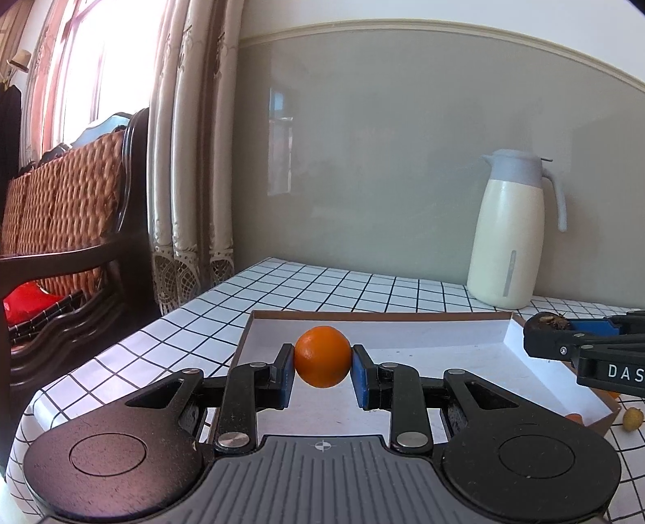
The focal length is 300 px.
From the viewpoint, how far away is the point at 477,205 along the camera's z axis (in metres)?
0.544

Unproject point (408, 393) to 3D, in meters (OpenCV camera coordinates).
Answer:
(0.025, 0.038, 0.080)

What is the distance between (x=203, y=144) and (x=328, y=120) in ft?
0.897

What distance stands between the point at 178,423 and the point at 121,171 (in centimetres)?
78.9

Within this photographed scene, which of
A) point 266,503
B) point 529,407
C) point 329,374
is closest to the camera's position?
point 266,503

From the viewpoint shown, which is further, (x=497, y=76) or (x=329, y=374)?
(x=497, y=76)

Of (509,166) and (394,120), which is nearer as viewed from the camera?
(509,166)

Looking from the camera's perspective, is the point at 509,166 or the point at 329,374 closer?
the point at 329,374

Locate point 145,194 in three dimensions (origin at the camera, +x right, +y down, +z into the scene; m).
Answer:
(-0.437, -0.172, 0.654)

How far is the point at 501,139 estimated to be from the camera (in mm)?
497

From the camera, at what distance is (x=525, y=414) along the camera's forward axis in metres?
0.059

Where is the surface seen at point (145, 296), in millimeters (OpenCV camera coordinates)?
(-444, 81, 671)

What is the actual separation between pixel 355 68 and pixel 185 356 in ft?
2.025

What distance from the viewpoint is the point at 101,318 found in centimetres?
58.2

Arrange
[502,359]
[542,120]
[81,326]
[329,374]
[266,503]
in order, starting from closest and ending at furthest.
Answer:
[266,503] < [329,374] < [502,359] < [542,120] < [81,326]

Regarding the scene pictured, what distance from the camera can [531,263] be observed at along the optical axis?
434 mm

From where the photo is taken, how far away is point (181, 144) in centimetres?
55.3

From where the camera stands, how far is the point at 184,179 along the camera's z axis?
0.575m

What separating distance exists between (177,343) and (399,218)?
0.467 meters

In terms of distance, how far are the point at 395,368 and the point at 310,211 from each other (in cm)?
57.9

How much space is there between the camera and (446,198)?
22.17 inches

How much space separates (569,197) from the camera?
18.49 inches

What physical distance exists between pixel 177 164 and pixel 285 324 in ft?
1.462
